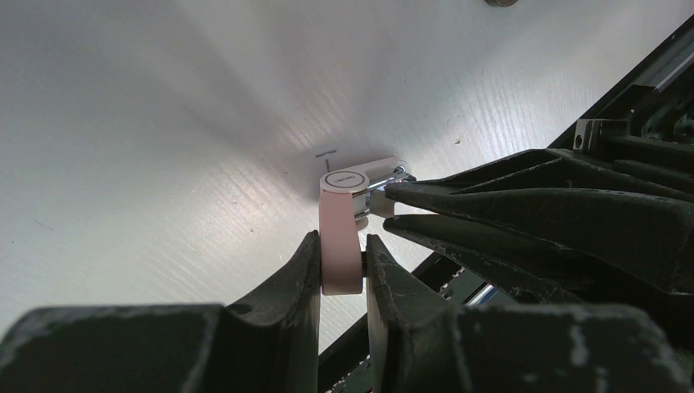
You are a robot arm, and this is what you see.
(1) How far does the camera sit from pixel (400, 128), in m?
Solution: About 0.210 m.
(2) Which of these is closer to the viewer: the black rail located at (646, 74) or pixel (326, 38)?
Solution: Pixel (326, 38).
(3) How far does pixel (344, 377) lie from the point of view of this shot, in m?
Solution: About 0.078 m.
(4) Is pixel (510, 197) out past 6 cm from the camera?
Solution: Yes.
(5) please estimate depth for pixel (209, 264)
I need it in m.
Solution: About 0.192 m.
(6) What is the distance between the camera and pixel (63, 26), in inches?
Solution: About 4.9 in.
